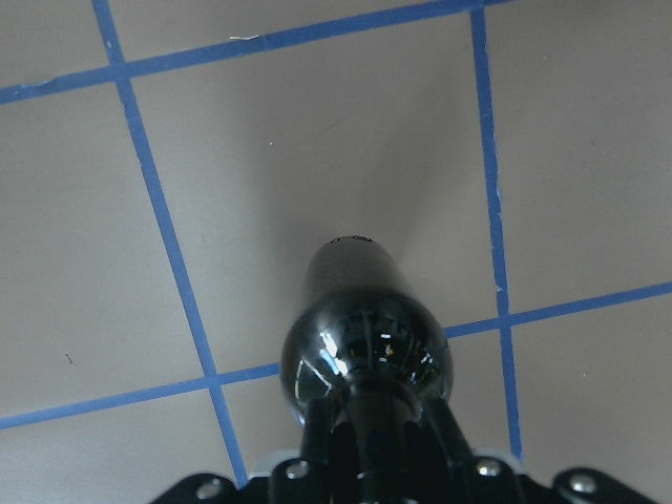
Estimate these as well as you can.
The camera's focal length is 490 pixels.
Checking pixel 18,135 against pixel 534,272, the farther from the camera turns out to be pixel 534,272.
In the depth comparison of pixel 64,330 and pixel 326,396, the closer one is pixel 326,396.
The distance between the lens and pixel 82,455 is 40.6 cm.
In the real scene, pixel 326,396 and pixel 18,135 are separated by 29.4 cm, point to point.
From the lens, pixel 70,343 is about 37.6 cm away.
